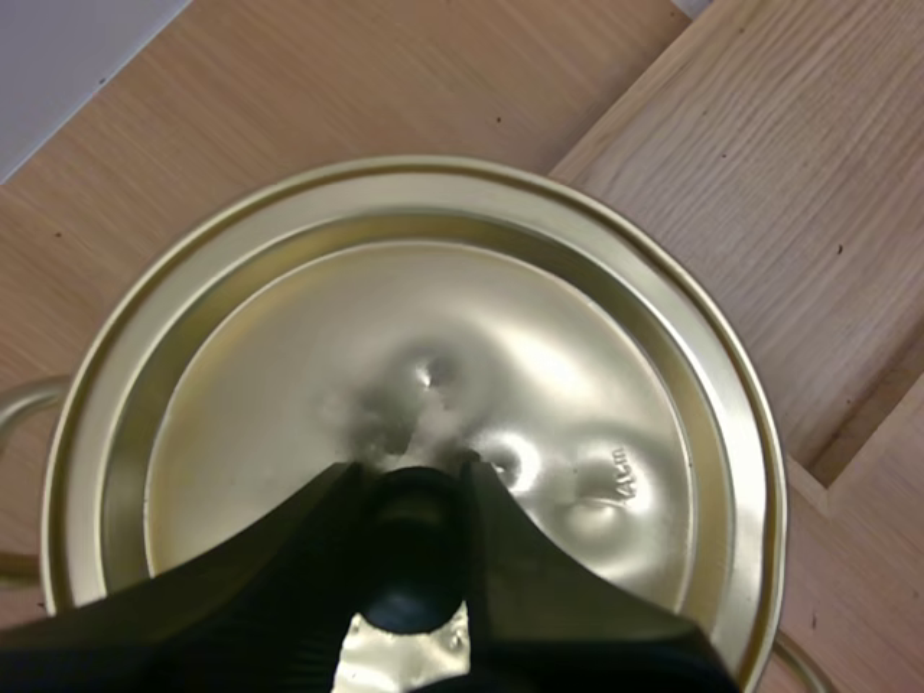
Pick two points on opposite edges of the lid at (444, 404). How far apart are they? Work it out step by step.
Physical size ≈ 16.1 cm
Edge pixels: (84, 364), (777, 442)
Apparent size = √((777 − 84)² + (442 − 364)²) = 697 px
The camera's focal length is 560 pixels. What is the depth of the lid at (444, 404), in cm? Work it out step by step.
Depth = focal length × physical size / apparent size = 560 × 16.1 / 697 = 12.9 cm
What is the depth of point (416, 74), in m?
0.22
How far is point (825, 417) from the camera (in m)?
0.22
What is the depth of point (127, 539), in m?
0.13
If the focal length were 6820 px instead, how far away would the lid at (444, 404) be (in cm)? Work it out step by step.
Depth = focal length × physical size / apparent size = 6820 × 16.1 / 697 = 157.5 cm
